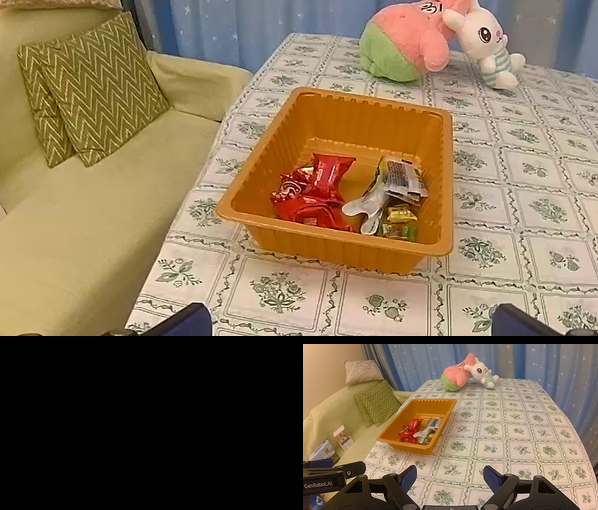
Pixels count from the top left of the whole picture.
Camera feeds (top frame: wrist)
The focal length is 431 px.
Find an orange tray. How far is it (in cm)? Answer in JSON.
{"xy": [358, 121], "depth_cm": 57.4}
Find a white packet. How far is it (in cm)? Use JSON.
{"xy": [367, 204], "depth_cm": 46.1}
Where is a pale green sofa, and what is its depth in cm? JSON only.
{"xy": [19, 242], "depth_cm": 80.4}
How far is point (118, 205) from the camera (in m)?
0.950
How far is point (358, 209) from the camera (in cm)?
45.0
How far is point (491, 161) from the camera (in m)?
0.590
